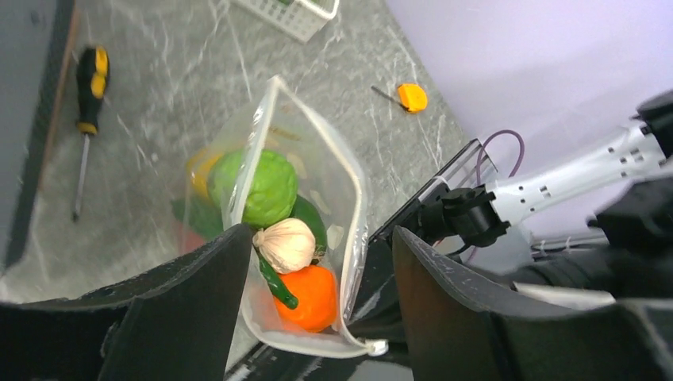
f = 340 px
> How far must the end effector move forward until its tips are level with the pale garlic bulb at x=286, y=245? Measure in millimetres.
Approx. 59mm.
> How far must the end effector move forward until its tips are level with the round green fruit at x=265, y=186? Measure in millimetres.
Approx. 91mm.
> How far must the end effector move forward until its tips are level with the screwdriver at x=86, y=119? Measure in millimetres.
Approx. 208mm.
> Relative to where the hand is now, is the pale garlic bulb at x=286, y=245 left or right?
Left.
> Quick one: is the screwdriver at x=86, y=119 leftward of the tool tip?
yes
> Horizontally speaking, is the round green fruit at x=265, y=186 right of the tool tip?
no
